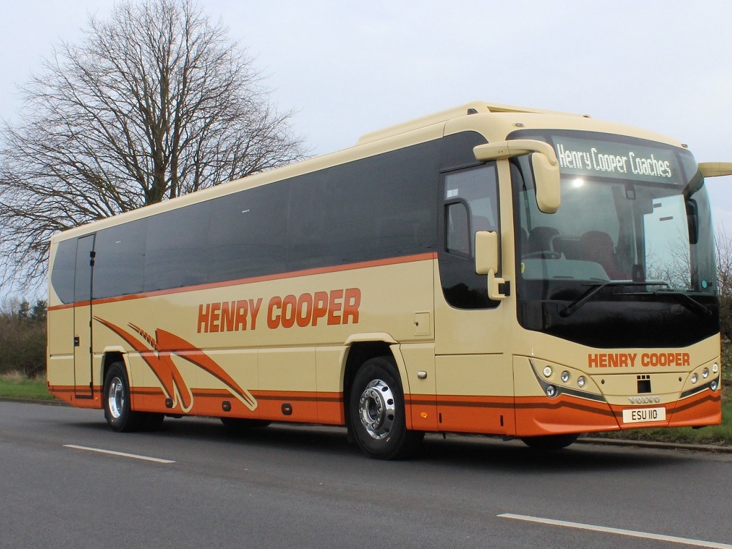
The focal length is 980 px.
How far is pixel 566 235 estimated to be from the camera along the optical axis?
959 cm

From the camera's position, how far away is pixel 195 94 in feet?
112

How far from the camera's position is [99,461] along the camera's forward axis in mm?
11733

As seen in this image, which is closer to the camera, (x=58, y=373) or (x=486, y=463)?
(x=486, y=463)

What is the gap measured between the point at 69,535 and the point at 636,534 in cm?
395

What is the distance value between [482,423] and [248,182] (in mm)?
5913

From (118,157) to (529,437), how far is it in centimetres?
2554

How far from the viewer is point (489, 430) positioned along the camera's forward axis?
379 inches

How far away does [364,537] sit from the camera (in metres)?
6.68

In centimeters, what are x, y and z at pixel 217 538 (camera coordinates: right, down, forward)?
(-102, 182, 682)

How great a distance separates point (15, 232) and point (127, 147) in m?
4.53

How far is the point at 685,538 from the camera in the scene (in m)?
6.17

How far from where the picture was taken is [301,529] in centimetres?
704

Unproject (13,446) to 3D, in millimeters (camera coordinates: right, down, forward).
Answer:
(-4917, 2397, 13910)

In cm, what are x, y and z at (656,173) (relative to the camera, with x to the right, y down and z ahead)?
(308, -107, 1034)

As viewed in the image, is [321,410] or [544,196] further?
[321,410]

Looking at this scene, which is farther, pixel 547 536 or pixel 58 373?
pixel 58 373

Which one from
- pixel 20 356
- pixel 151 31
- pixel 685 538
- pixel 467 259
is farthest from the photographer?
pixel 20 356

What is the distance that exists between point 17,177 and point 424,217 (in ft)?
80.3

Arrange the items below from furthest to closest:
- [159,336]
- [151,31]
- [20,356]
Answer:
[20,356], [151,31], [159,336]

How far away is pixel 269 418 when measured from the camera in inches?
513

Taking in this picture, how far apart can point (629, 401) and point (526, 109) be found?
351 cm

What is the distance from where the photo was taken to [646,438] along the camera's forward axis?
11937mm
